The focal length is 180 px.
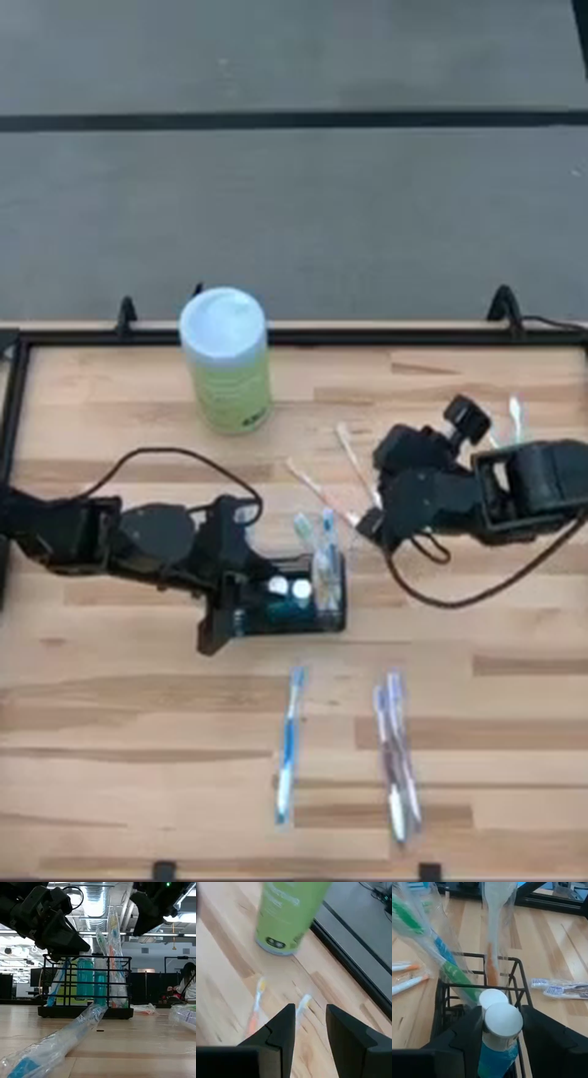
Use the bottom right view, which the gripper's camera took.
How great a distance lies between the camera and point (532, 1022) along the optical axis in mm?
86

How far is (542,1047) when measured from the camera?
0.076 meters

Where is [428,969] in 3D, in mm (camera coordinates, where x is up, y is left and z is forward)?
(17, 100, 283)

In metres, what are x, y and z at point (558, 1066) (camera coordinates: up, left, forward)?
(-0.031, -0.025, 0.063)

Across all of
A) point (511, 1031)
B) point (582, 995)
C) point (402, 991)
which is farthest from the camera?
point (582, 995)

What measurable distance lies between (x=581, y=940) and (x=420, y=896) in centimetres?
43.2

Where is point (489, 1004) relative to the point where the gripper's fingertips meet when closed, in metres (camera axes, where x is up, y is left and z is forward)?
(0.005, 0.009, -0.002)

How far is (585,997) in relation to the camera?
298mm

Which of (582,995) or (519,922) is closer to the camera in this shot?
(582,995)

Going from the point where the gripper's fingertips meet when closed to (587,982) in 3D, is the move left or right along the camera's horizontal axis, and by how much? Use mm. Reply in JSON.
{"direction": "right", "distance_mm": 168}

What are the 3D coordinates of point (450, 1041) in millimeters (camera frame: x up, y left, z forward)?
(-22, 14, 62)

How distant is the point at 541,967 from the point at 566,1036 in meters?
0.281

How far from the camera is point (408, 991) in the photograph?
24.8 centimetres

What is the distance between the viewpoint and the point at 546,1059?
0.072 meters

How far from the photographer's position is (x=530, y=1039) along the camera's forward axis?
0.292 feet

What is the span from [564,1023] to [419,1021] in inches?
7.91

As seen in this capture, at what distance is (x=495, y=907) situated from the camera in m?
0.098

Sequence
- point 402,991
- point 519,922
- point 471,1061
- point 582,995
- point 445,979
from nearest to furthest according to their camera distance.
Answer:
point 471,1061 < point 445,979 < point 402,991 < point 582,995 < point 519,922

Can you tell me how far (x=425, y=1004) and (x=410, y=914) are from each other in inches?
6.97

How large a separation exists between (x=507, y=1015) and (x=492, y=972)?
4.5 centimetres

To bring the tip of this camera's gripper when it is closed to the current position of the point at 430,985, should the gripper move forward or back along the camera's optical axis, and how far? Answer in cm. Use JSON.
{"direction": "forward", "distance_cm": 15.2}

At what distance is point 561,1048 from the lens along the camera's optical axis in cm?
6.1

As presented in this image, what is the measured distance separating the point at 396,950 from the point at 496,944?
25.1cm

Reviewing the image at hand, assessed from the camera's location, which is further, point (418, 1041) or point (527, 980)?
point (527, 980)

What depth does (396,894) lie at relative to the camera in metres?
0.077

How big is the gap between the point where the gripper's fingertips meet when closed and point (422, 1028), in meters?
0.145

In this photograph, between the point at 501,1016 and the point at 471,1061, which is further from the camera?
the point at 501,1016
